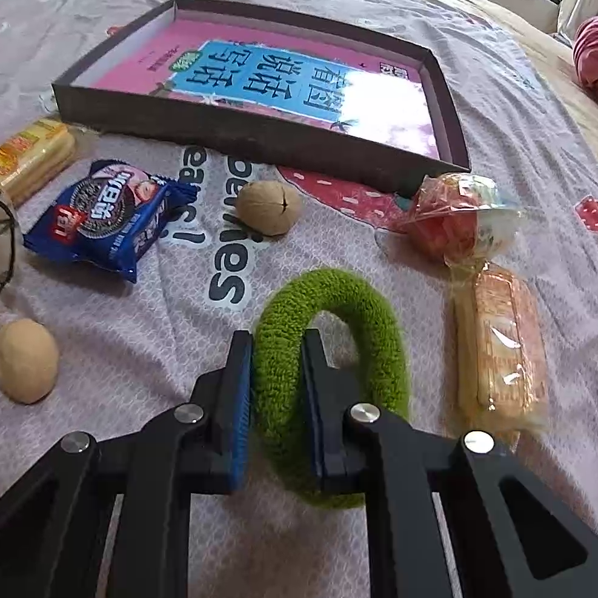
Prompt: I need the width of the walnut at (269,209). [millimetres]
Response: 32 millimetres

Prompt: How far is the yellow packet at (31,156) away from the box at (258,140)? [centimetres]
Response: 14.3 centimetres

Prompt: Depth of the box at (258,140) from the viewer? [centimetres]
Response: 23.1 centimetres

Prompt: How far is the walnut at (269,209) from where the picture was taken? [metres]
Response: 0.183 metres

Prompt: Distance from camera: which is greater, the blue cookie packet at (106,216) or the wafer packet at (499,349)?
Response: the blue cookie packet

